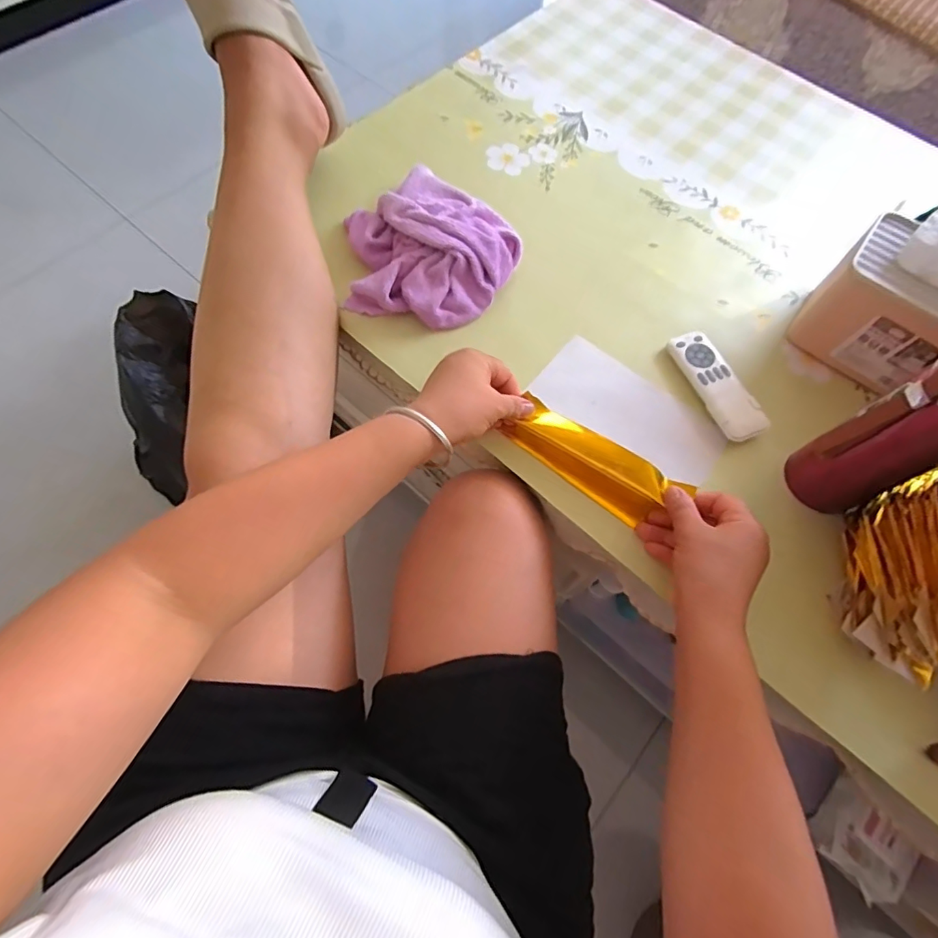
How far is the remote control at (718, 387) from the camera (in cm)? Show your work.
Edge pixels: (678, 336), (754, 437)
Physical size across the view ≈ 12.8 cm
Size in the image = sqrt((754 - 678)^2 + (437 - 336)^2) = 126 px
Focal length ≈ 500 px
Depth = focal length * physical size / size in the image = 500 * 12.8 / 126 = 50.8 cm
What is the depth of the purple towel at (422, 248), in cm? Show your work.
Edge pixels: (349, 242), (521, 242)
Physical size across the view ≈ 18.5 cm
Size in the image = 521 - 349 = 172 px
Depth = focal length * physical size / size in the image = 500 * 18.5 / 172 = 53.8 cm
